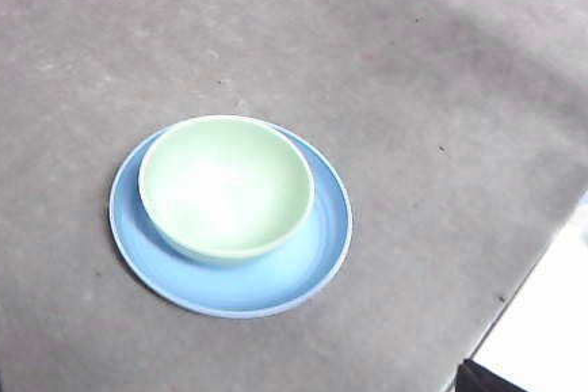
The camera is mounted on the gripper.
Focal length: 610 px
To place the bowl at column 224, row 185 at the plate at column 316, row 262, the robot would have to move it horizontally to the right in the image.
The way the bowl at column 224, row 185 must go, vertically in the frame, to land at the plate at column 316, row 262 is down.
